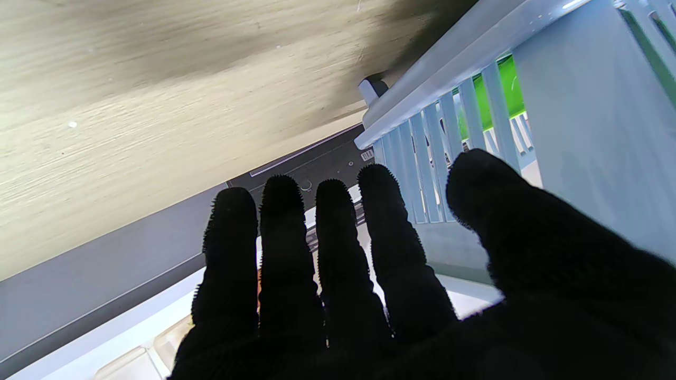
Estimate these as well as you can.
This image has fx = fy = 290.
Operator: Looking at this photo, what's the depth of pixel [438, 76]?
Robot: Approximately 188 mm.
Operator: From the camera, how far is pixel [621, 112]?
Robot: 125 mm or so.
Operator: Distance to pixel [139, 188] exceeds distance to pixel [186, 117] by how much?
Robot: 98 mm farther.
Operator: Estimate how far from the lens pixel [182, 63] is.
Robot: Close to 151 mm.
Operator: Can you tell if pixel [315, 61] is more than 500 mm away from the camera? Answer yes or no.
Robot: No
